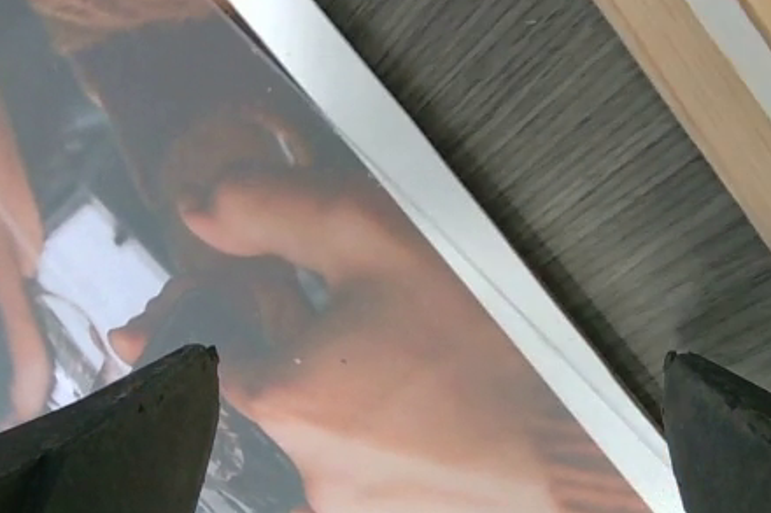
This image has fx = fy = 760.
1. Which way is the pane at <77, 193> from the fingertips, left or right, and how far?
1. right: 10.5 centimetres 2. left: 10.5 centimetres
2
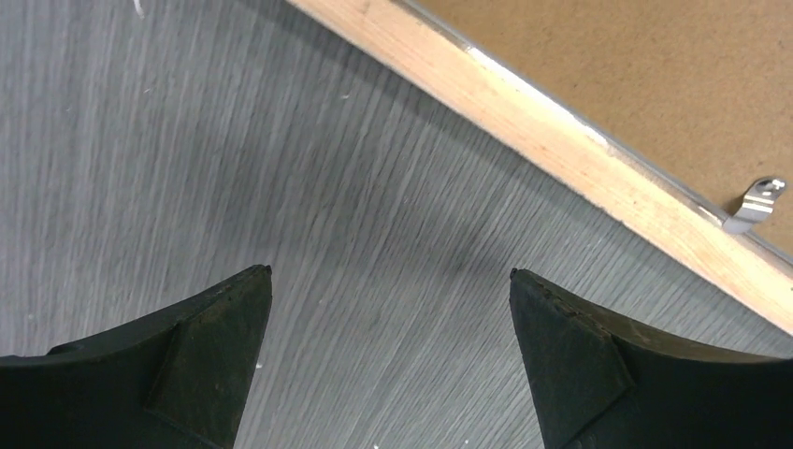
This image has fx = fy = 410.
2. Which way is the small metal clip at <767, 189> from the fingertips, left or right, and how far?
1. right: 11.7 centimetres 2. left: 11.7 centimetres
1
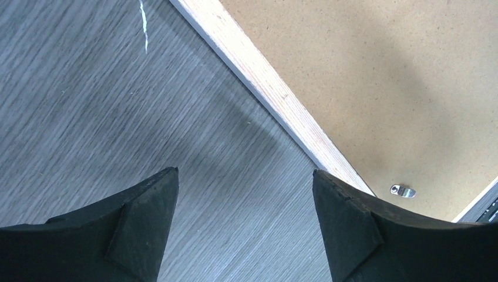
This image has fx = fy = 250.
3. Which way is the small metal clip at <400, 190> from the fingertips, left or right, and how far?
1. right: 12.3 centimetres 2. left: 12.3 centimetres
1
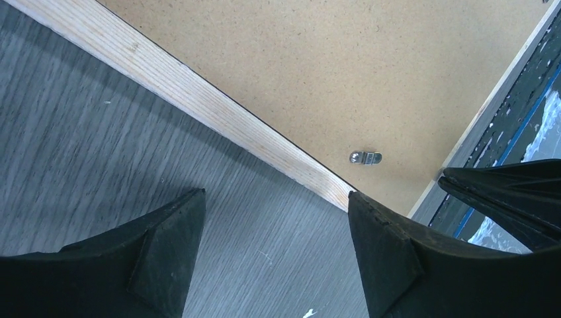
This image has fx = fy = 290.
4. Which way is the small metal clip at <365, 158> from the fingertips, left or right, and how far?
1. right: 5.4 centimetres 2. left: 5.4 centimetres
1
